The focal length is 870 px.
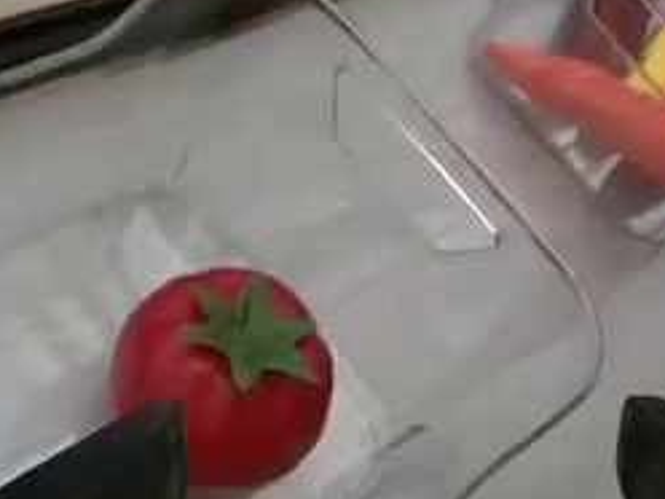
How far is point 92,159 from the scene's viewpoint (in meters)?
0.342

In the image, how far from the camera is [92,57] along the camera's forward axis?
0.364 m

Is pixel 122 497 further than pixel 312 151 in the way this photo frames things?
No

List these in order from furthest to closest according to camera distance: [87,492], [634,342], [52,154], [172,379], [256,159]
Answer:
[634,342]
[256,159]
[52,154]
[172,379]
[87,492]

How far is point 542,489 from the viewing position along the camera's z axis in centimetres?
34.7

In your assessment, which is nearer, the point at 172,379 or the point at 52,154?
the point at 172,379

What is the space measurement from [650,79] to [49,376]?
305 mm

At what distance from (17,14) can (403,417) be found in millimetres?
219

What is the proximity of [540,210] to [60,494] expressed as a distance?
37.6 centimetres

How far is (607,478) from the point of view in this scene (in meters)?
0.361

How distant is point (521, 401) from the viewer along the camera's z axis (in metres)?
0.365

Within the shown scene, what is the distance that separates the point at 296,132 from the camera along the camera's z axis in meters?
0.391

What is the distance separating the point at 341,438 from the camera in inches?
12.71

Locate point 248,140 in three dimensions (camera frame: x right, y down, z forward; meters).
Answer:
(-0.037, -0.047, 0.378)

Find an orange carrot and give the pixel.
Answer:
(642, 100)

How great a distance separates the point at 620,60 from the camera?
414mm

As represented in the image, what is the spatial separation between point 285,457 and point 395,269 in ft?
0.441

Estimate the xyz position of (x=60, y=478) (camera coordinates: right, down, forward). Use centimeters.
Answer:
(-2.5, 2.1, 8.0)
